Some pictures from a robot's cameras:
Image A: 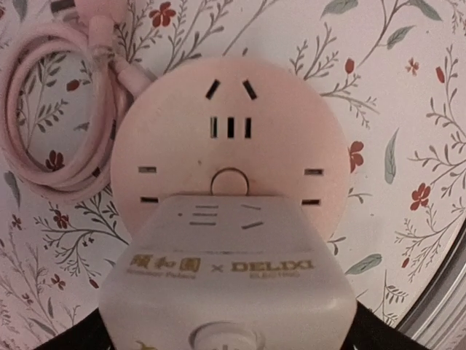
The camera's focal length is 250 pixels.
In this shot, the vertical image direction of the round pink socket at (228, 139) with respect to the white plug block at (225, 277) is up.
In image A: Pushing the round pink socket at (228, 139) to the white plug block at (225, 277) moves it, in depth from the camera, closer
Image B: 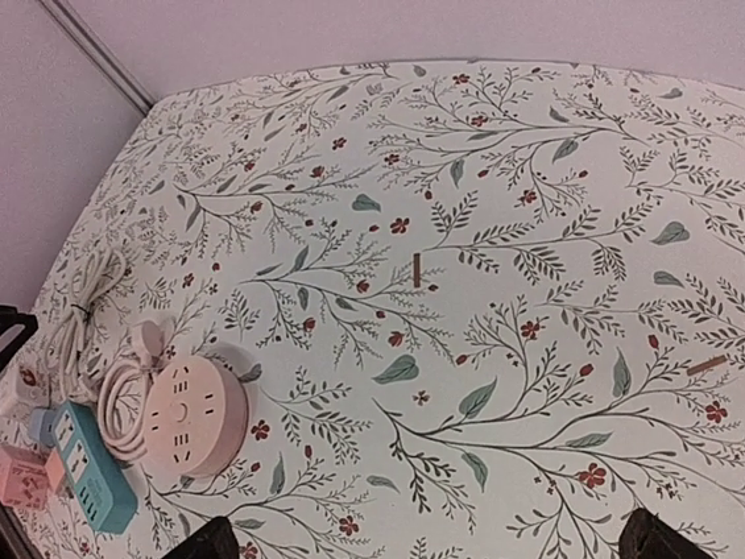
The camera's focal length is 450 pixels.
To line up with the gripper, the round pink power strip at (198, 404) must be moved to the right in this image.
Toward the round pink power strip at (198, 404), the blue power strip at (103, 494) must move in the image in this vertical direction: up.
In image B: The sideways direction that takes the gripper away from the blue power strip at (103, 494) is right.
